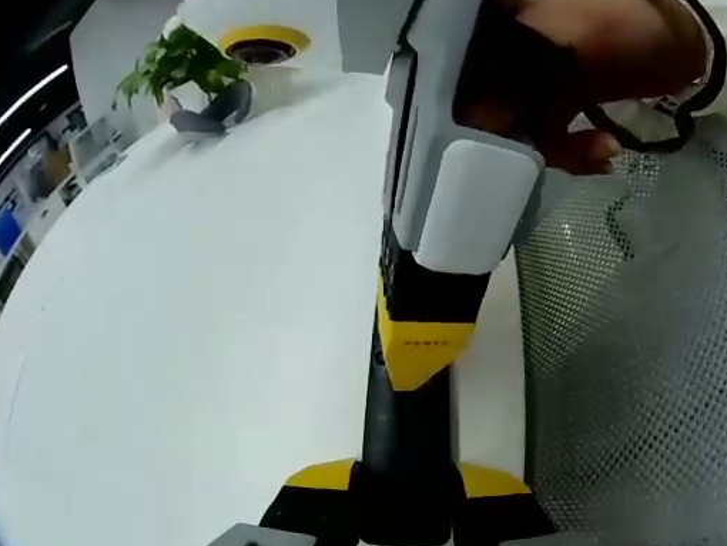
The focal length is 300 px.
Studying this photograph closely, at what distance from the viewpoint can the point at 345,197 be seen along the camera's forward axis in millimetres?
253

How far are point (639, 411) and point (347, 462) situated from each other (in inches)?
5.16

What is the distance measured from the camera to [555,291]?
0.519 ft

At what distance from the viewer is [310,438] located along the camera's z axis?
0.416 ft

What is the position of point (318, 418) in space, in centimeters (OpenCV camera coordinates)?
(-2.4, 6.9, 13.3)

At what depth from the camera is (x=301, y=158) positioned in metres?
0.319

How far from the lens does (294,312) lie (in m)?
0.178

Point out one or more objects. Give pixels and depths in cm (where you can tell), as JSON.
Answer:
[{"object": "yellow ring", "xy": [264, 43]}, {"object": "black remote control", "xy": [402, 431], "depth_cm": 10.6}, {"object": "grey pot", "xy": [235, 104], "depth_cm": 48.2}, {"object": "white mesh chair", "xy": [680, 374]}]

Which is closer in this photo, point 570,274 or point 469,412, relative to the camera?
point 469,412

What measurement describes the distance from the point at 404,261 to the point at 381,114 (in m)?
0.397

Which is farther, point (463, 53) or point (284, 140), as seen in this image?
point (284, 140)

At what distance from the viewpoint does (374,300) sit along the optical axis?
17.6cm

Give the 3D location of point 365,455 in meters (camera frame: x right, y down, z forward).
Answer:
(-0.001, 0.071, 0.103)

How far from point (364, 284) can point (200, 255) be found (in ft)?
0.493

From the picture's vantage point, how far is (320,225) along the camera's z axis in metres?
0.230

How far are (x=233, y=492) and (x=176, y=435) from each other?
5.2cm

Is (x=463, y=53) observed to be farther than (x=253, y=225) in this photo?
No

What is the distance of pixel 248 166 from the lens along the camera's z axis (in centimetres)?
33.4
